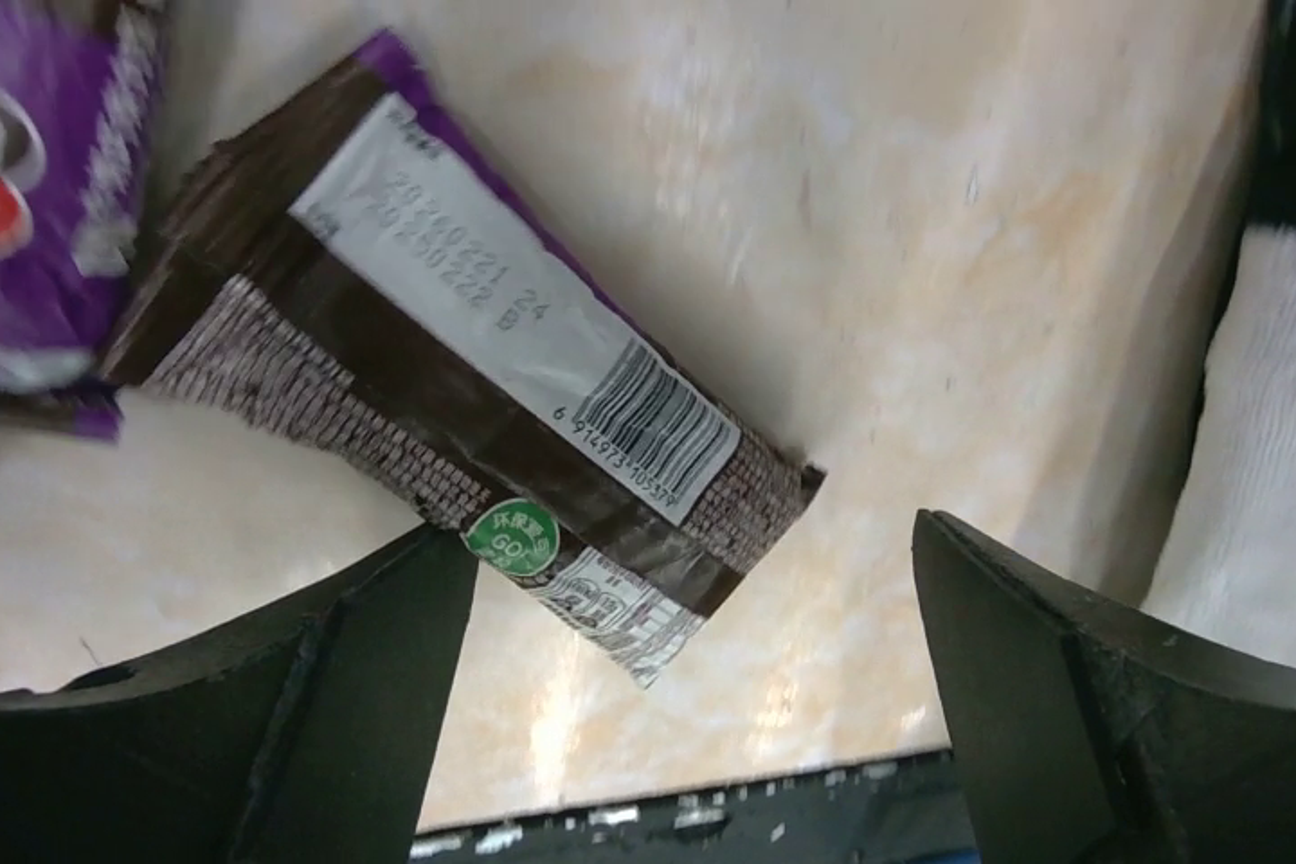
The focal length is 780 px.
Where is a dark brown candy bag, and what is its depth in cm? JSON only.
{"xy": [494, 396], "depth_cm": 12.3}
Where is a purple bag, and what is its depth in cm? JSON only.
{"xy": [8, 198], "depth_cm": 9.0}
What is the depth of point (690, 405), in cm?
14.0
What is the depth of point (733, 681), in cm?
21.0
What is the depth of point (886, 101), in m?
0.144
